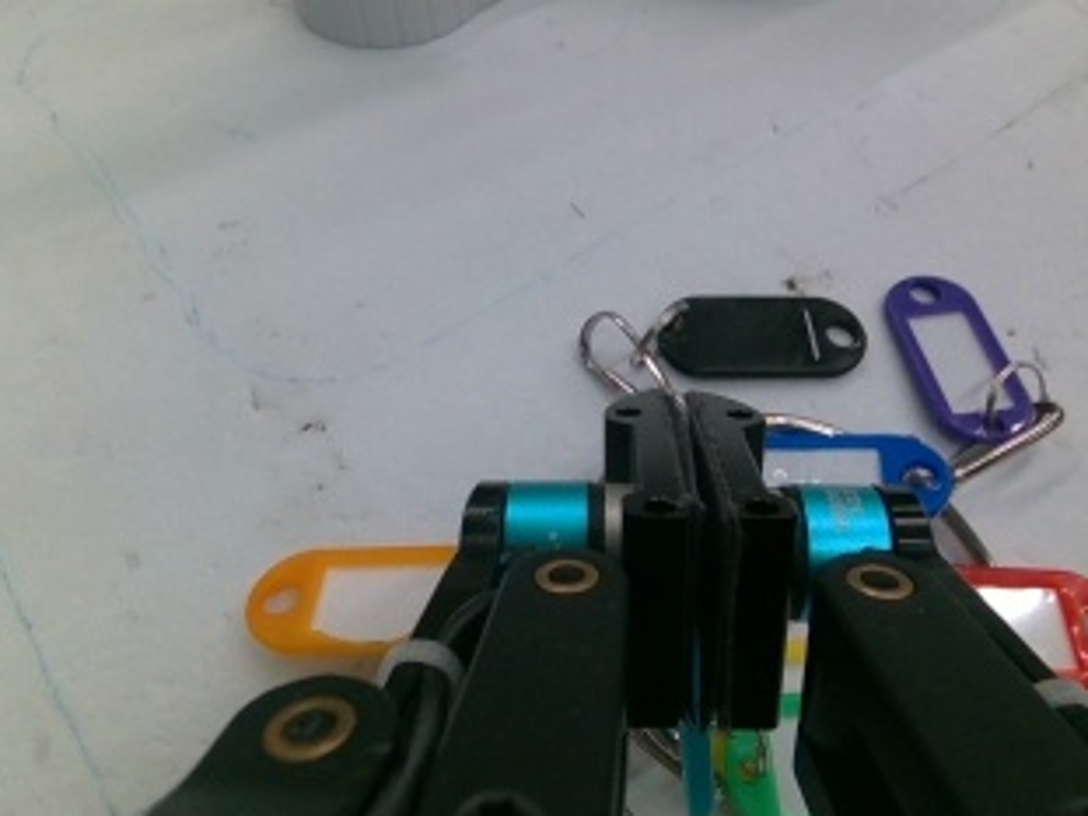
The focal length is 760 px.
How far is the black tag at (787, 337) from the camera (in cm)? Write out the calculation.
Physical span ≈ 4.8 cm
Endpoints: (659, 337), (865, 337)
Span in pixels = 865 − 659 = 206 px
Depth = focal length × physical span ÷ span in pixels = 760 × 4.8 ÷ 206 = 17.7 cm
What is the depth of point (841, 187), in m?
0.203
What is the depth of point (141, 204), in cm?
19.3
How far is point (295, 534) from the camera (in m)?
0.149
